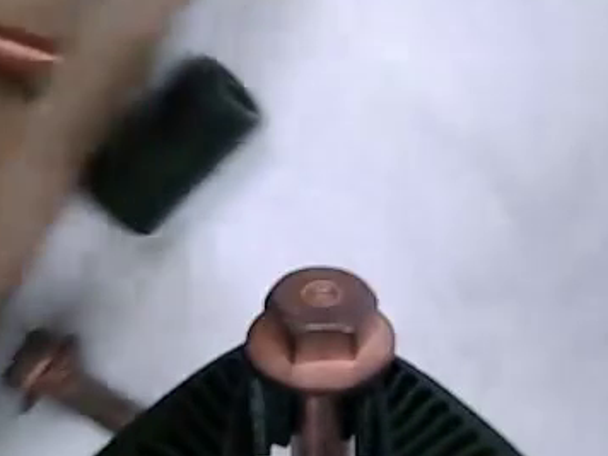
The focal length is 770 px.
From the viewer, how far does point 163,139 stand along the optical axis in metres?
0.157

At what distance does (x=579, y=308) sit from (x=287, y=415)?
8.5 centimetres

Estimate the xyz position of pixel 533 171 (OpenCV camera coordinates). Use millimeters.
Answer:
(49, -12, 163)

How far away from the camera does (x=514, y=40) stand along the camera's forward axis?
0.510ft

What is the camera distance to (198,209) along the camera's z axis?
0.578ft

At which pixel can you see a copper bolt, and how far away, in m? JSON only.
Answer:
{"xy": [318, 422], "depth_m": 0.115}

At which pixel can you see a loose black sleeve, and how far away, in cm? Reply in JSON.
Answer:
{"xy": [173, 142], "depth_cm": 15.6}

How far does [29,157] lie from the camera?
0.422 ft

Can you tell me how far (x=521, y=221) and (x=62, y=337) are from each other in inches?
4.21

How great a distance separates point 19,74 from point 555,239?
0.118 m

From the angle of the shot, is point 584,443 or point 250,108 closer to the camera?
point 250,108

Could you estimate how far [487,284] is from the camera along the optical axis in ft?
0.565

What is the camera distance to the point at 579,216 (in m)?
0.165

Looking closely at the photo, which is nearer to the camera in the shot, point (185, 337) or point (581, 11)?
point (581, 11)

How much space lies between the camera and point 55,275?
0.186 metres

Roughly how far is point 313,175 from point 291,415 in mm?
66

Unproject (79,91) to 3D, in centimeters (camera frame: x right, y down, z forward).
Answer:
(-3.7, -2.2, 13.0)

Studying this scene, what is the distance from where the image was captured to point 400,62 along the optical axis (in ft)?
0.526
